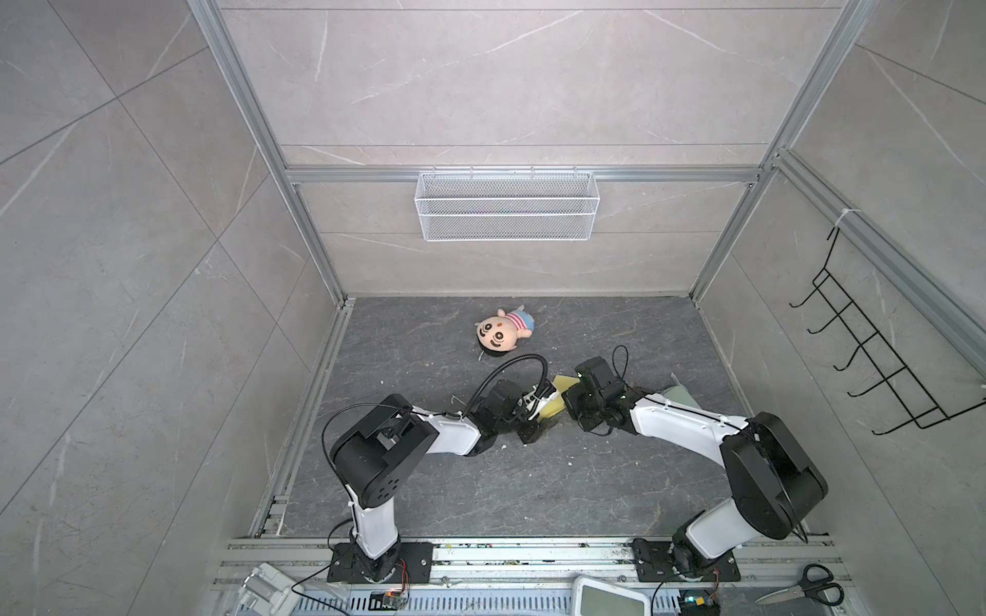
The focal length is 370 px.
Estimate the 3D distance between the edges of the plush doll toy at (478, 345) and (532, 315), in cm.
18.3
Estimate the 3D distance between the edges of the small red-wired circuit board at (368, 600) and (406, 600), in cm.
8.9
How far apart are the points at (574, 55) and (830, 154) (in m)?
0.584
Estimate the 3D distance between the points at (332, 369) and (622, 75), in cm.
101.9
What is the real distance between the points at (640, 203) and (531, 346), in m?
0.501
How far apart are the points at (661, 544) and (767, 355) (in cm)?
56.7
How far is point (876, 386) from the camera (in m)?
0.670
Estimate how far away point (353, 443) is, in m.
0.502
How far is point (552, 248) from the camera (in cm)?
115.9
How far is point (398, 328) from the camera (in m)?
1.148
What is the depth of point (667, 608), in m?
0.708
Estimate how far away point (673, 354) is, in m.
1.091
